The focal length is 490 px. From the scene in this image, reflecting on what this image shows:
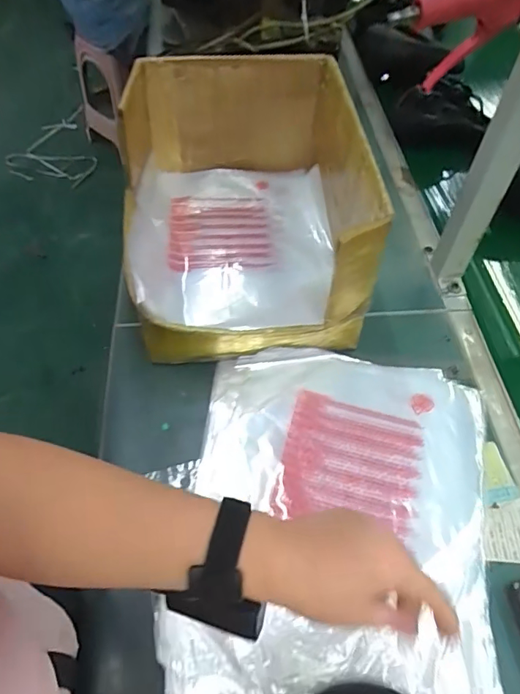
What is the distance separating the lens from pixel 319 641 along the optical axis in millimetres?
462

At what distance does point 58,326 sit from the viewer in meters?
1.60

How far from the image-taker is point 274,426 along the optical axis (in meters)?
0.62

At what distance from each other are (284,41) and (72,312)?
101.6 cm

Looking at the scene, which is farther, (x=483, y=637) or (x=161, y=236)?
(x=161, y=236)

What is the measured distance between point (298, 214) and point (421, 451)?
448mm

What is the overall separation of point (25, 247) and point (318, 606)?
1.72 meters

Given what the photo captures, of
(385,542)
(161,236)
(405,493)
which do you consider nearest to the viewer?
(385,542)

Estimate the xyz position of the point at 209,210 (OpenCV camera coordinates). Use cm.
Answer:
(-8.6, -23.4, 83.7)

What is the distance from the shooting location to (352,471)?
1.924 ft

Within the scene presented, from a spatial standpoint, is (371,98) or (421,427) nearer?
(421,427)

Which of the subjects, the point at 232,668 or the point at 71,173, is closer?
the point at 232,668

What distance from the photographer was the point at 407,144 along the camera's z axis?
1020 millimetres

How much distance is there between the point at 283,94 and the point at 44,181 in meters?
1.35

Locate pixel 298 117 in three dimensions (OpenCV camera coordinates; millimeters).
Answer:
(65, -391, 832)

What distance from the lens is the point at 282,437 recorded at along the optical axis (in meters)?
0.61

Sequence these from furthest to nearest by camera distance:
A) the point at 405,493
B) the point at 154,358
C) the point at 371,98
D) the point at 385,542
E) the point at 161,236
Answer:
1. the point at 371,98
2. the point at 161,236
3. the point at 154,358
4. the point at 405,493
5. the point at 385,542

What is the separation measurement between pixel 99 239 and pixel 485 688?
1584mm

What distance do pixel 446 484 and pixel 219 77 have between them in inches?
27.35

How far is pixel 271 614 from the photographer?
1.584 feet

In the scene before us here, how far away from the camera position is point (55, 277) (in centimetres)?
166.6

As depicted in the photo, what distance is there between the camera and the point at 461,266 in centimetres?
75.5

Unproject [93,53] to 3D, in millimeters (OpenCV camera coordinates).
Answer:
(-532, -937, 1571)
